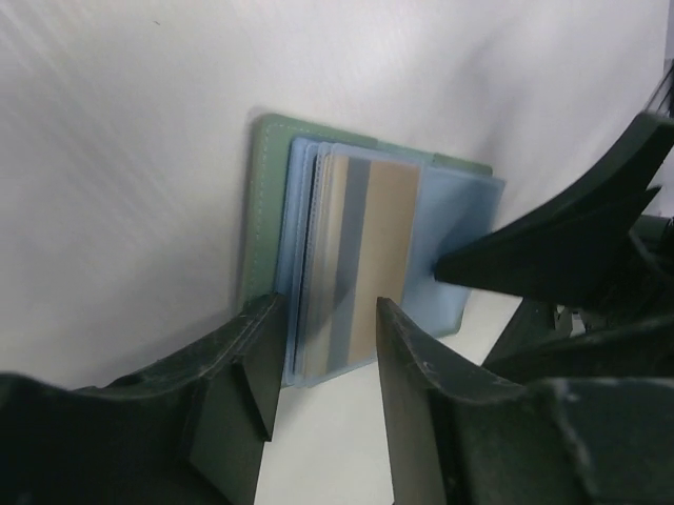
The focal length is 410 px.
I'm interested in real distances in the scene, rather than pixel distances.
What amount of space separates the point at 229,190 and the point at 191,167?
0.01 m

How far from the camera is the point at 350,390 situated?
0.20 m

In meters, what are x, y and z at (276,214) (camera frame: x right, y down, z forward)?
(-0.023, -0.014, 0.146)

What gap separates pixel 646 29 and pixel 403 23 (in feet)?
1.26

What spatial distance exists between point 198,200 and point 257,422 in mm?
69

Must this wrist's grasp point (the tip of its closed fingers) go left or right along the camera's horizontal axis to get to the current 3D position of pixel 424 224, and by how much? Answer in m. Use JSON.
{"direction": "right", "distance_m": 0.045}

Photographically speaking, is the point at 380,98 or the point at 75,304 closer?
the point at 75,304

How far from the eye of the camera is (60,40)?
97 millimetres

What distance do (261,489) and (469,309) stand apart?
16.8 cm

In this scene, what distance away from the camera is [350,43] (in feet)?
0.51

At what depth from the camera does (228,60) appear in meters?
0.13

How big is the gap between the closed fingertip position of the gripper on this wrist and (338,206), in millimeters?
35

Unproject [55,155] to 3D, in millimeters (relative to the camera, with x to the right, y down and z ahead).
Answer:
(-72, -24, 101)

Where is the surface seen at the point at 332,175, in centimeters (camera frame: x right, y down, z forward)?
(-0.3, -2.9, 15.1)

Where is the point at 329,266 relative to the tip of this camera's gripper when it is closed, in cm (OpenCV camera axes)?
(0.0, -1.1, 1.0)

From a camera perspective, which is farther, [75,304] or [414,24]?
[414,24]

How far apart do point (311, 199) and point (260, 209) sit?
0.77 inches

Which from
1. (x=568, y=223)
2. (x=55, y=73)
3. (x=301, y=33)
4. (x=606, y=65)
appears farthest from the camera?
(x=606, y=65)

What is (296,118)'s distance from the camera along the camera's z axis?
146mm

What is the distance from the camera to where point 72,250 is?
108 millimetres

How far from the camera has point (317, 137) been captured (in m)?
0.15

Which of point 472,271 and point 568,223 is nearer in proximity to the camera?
point 568,223

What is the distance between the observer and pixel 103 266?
0.11m

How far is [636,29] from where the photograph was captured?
0.39m

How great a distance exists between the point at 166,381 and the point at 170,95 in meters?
0.08

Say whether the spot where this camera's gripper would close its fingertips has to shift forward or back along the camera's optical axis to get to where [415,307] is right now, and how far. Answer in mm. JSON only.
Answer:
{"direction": "forward", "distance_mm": 66}

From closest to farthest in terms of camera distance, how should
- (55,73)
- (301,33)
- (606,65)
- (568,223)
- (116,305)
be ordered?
(55,73) → (116,305) → (301,33) → (568,223) → (606,65)
